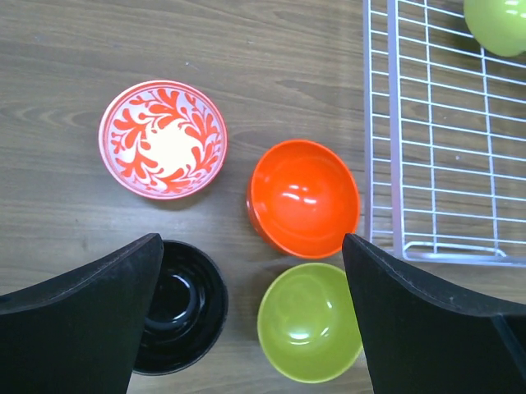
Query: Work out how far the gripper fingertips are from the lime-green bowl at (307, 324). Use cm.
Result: The distance from the fingertips to the lime-green bowl at (307, 324) is 23.9 cm.
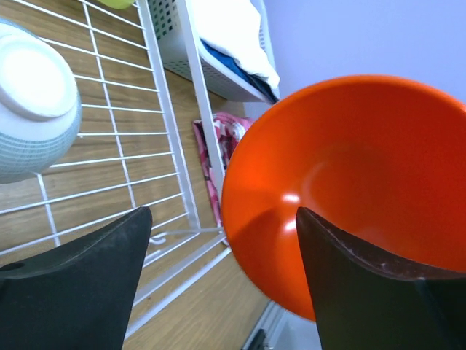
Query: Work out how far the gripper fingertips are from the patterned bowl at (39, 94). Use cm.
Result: The distance from the fingertips to the patterned bowl at (39, 94) is 12.9 cm.
